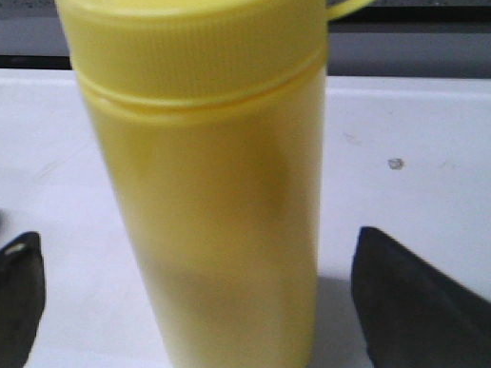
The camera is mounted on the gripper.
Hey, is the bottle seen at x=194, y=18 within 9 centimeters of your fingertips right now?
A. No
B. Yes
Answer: B
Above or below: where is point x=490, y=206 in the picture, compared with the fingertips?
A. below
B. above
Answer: B
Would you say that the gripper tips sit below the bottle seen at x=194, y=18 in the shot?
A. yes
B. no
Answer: A
